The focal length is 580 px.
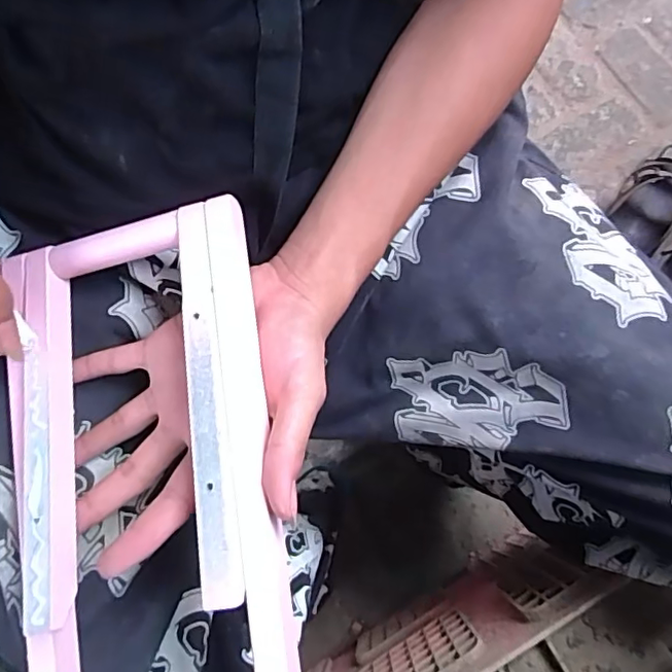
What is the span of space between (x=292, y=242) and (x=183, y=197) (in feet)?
0.225

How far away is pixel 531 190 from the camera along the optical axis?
0.374 m

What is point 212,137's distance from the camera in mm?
322

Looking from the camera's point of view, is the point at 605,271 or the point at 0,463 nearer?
the point at 0,463

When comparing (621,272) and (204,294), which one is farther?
(621,272)

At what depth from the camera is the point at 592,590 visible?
48.8 cm

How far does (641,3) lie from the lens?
3.124 feet

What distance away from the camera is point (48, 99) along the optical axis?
307 millimetres

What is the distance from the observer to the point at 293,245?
13.22 inches

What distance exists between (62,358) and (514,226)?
275 mm

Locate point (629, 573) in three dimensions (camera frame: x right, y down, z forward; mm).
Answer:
(230, 186, 464)

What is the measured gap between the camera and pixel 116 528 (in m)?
0.327

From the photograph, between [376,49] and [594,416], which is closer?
[376,49]

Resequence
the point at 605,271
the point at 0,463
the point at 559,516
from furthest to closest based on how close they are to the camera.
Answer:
the point at 559,516 > the point at 605,271 > the point at 0,463

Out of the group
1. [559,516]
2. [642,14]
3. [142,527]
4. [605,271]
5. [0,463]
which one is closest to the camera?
[142,527]

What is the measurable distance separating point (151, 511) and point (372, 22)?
295mm

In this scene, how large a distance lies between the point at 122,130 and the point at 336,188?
0.395 feet

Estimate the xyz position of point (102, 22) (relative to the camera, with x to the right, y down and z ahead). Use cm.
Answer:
(-11.0, -14.7, 26.5)

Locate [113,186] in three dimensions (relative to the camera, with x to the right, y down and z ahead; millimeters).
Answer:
(-126, -84, 321)

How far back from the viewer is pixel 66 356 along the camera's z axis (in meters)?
0.319

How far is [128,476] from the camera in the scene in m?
0.307

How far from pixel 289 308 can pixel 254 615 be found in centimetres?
14.9

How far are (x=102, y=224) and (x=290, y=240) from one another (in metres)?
0.110
